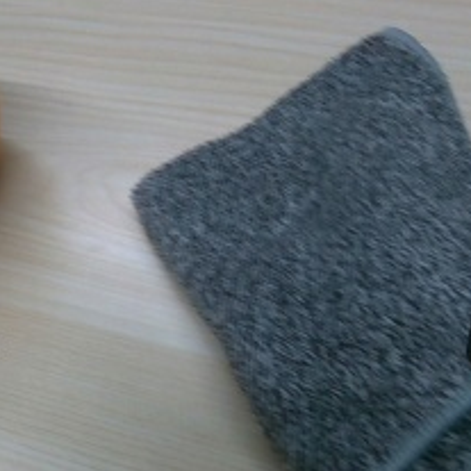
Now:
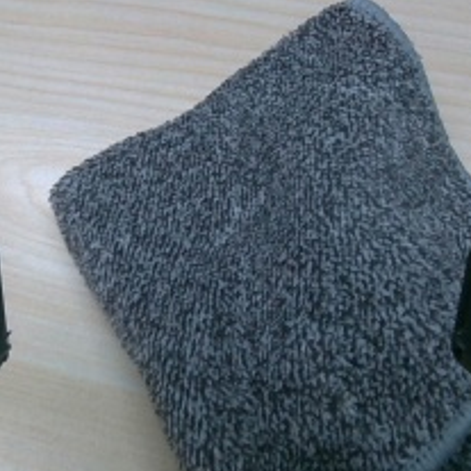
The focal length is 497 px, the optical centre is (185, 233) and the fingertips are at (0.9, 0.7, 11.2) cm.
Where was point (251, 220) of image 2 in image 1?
[304, 213]
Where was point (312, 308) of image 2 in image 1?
[361, 277]
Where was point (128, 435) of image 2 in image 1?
[203, 390]
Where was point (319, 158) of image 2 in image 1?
[363, 158]
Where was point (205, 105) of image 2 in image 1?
[263, 119]
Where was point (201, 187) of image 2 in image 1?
[261, 185]
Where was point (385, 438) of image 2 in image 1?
[426, 382]
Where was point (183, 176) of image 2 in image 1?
[246, 176]
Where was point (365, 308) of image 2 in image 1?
[405, 276]
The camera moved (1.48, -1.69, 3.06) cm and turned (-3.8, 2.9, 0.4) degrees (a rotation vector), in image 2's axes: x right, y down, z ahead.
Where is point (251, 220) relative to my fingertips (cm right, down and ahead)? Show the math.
In image 1: (304, 213)
Lens distortion: small
With the camera's turn undone = (304, 213) rotated by (3.8, -2.9, -0.4) degrees = (278, 179)
Parallax in y = 179 - 220 = -41 px
Pixels from centre = 179 - 233 = -54 px
Depth = (focal length * move down - pixels from centre * move ahead) / parallax = (497 * (-1.69) - (-54) * 3.06) / (-41) = (-839.93 - (-165.24)) / (-41) = -674.69 / (-41) = 16.5 cm
Right of the camera = (x - centre x) * depth / focal length = (251 - 185) * 16.5 / 497 = 2.2 cm
Down from the camera = (y - centre y) * depth / focal length = (220 - 233) * 16.5 / 497 = -0.4 cm
From the fingertips = (right, down, depth) - fingertips = (2.2, -0.4, 16.5) - (0.9, 0.7, 11.2) = (1.3, -1.1, 5.3) cm
Between the fingers? no
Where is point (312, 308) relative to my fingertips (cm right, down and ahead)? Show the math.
In image 1: (361, 277)
Lens distortion: small
With the camera's turn undone = (361, 277) rotated by (3.8, -2.9, -0.4) degrees = (333, 242)
Parallax in y = 242 - 308 = -66 px
Pixels from centre = 242 - 233 = 9 px
Depth = (focal length * move down - pixels from centre * move ahead) / parallax = (497 * (-1.69) - 9 * 3.06) / (-66) = (-839.93 - 27.54) / (-66) = -867.47 / (-66) = 13.1 cm
Right of the camera = (x - centre x) * depth / focal length = (312 - 185) * 13.1 / 497 = 3.3 cm
Down from the camera = (y - centre y) * depth / focal length = (308 - 233) * 13.1 / 497 = 2.0 cm
From the fingertips = (right, down, depth) - fingertips = (3.3, 2.0, 13.1) - (0.9, 0.7, 11.2) = (2.4, 1.3, 1.9) cm
Between the fingers? no
